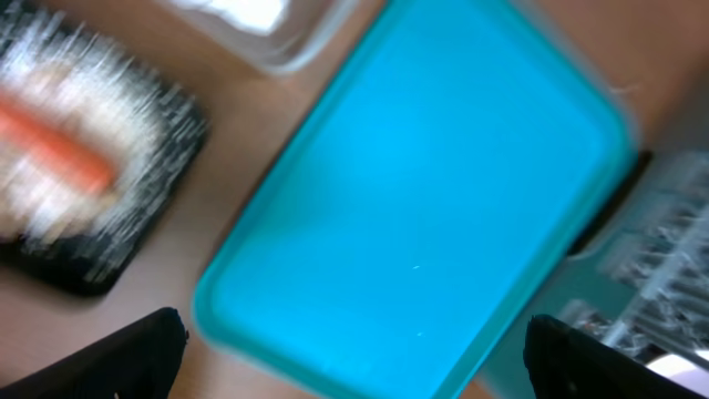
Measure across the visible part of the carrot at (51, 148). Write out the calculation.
Actual size ≈ 2.8 cm
Endpoints: (42, 165), (61, 132)
Size in the image = sqrt((61 - 42)^2 + (165 - 132)^2) = 38 px
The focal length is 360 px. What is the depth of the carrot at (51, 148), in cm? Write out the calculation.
Distance from the camera = focal length * actual size / size in the image = 360 * 2.8 / 38 = 26.5 cm
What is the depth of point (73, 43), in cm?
27.4
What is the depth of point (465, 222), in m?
0.378
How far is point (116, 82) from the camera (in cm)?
28.5
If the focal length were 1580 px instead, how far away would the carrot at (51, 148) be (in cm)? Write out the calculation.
Distance from the camera = focal length * actual size / size in the image = 1580 * 2.8 / 38 = 116.4 cm
